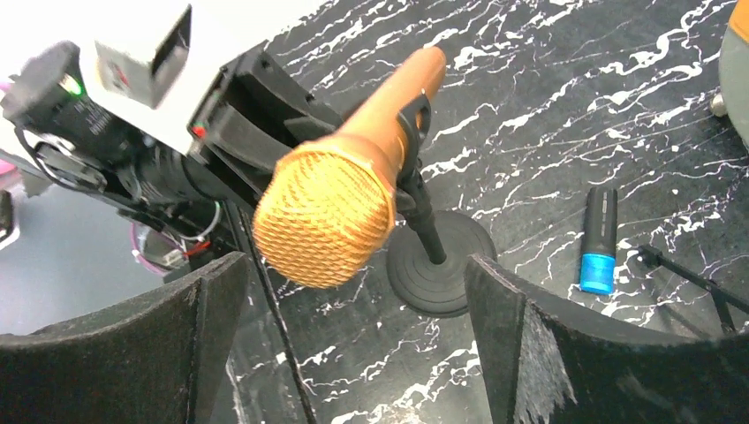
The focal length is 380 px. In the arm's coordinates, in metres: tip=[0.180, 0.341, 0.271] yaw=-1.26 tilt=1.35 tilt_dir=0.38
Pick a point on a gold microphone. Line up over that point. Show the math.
Gold microphone: at (323, 223)
Spot straight below the gripper: (355, 261)
Offset right in the picture ≈ 0.002 m
Offset up in the picture ≈ 0.000 m
Picture right, in the arm's axes = (cos(yaw), sin(yaw)) = (cos(-1.26), sin(-1.26)) = (0.306, -0.952)
Picture up, in the arm's axes = (-sin(yaw), cos(yaw)) = (0.952, 0.306)
Move = offset right × picture right + offset up × picture up = 0.002 × (0.306, -0.952) + 0.000 × (0.952, 0.306) = (0.001, -0.002) m
New position = tip + move = (0.180, 0.341) + (0.001, -0.002) = (0.181, 0.339) m
Length of the move = √(0.001² + (-0.002)²) = 0.002 m
Lined up to begin with (within 0.02 m)? 0.002 < 0.02, so yes
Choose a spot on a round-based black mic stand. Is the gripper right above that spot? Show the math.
Round-based black mic stand: at (433, 299)
Spot straight below the gripper: (355, 261)
Offset right in the picture ≈ -0.005 m (as if seen from straight overhead; perspective puts the point's pixel right of the landing spot)
Offset up in the picture ≈ 0.045 m (as if seen from straight overhead; perspective puts the point's pixel below the landing spot)
Picture right, in the arm's axes = (cos(yaw), sin(yaw)) = (cos(-1.26), sin(-1.26)) = (0.306, -0.952)
Picture up, in the arm's axes = (-sin(yaw), cos(yaw)) = (0.952, 0.306)
Move = offset right × picture right + offset up × picture up = -0.005 × (0.306, -0.952) + 0.045 × (0.952, 0.306) = (0.041, 0.019) m
New position = tip + move = (0.180, 0.341) + (0.041, 0.019) = (0.221, 0.360) m
Length of the move = √(0.041² + 0.019²) = 0.045 m
Lined up (within 0.02 m)? 0.045 ≥ 0.02, so no
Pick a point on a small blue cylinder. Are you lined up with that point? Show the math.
Small blue cylinder: at (596, 267)
Spot straight below the gripper: (355, 261)
Offset right in the picture ≈ 0.145 m
Offset up in the picture ≈ 0.059 m
Picture right, in the arm's axes = (cos(yaw), sin(yaw)) = (cos(-1.26), sin(-1.26)) = (0.306, -0.952)
Picture up, in the arm's axes = (-sin(yaw), cos(yaw)) = (0.952, 0.306)
Move = offset right × picture right + offset up × picture up = 0.145 × (0.306, -0.952) + 0.059 × (0.952, 0.306) = (0.101, -0.120) m
New position = tip + move = (0.180, 0.341) + (0.101, -0.120) = (0.281, 0.221) m
Length of the move = √(0.101² + (-0.120)²) = 0.157 m
Lined up (within 0.02 m)? 0.157 ≥ 0.02, so no
